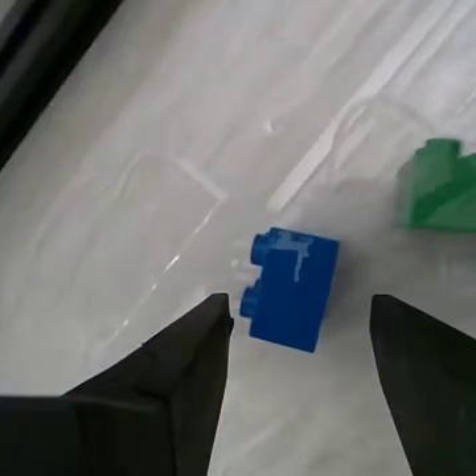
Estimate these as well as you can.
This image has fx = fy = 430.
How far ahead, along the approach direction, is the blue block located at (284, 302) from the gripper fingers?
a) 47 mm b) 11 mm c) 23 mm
b) 11 mm
